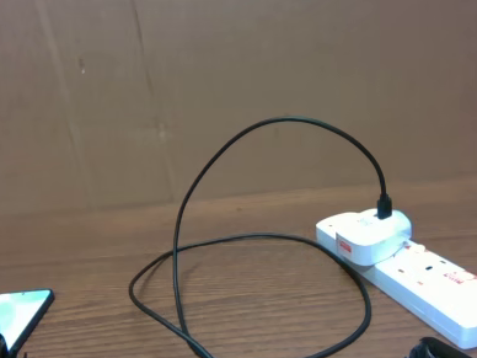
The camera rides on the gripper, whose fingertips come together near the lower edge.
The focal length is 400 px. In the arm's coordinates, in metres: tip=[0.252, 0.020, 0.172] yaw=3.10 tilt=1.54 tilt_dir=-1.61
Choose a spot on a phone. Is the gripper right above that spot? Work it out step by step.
Phone: at (16, 309)
Where the gripper would land: below the image
Error right in the image ≈ -0.253 m
Error up in the image ≈ 0.271 m
Image right, in the arm's axes = (cos(yaw), sin(yaw)) = (cos(3.10), sin(3.10)) = (-0.999, 0.042)
Image up, in the arm's axes = (-sin(yaw), cos(yaw)) = (-0.042, -0.999)
Move = error right × image right + error up × image up = -0.253 × (-0.999, 0.042) + 0.271 × (-0.042, -0.999) = (0.241, -0.281) m
New position = tip + move = (0.252, 0.020) + (0.241, -0.281) = (0.493, -0.261) m
Length of the move = √(0.241² + (-0.281)²) = 0.370 m
Lined up (within 0.02 m)? 0.370 ≥ 0.02, so no
